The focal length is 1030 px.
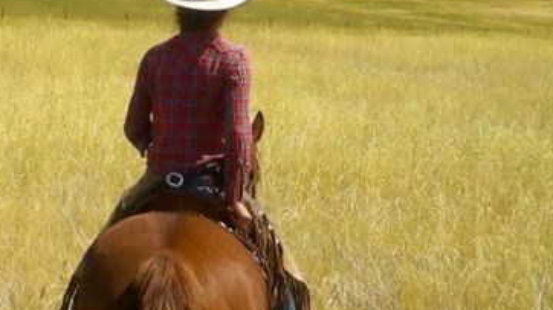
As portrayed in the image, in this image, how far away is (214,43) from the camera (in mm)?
4140

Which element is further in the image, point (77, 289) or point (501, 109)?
point (501, 109)

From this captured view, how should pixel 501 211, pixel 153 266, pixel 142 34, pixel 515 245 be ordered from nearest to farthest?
pixel 153 266 < pixel 515 245 < pixel 501 211 < pixel 142 34

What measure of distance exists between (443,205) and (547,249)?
141 cm

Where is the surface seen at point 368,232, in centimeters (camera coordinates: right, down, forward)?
(74, 63, 846)

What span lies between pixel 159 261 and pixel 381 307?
12.8 ft

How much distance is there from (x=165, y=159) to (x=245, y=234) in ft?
1.56

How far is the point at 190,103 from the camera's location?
4149mm

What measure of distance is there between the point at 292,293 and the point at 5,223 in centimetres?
409

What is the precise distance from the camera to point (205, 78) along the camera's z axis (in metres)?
4.10

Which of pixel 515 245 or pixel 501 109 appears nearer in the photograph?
pixel 515 245

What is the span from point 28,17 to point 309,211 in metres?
25.1

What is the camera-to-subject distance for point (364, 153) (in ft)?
39.4

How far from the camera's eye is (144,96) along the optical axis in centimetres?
433

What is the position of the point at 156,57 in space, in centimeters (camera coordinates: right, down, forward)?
(-49, -40, 417)

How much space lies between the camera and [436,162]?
11961 mm

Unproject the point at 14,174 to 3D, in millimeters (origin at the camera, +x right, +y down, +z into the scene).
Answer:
(-2461, 189, 9512)

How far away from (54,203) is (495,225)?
3726 mm

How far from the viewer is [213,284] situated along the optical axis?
328 cm

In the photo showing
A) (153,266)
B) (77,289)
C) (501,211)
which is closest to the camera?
(153,266)

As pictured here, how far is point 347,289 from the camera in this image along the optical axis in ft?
22.8

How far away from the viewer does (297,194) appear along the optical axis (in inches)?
389

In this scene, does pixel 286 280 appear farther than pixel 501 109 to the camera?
No
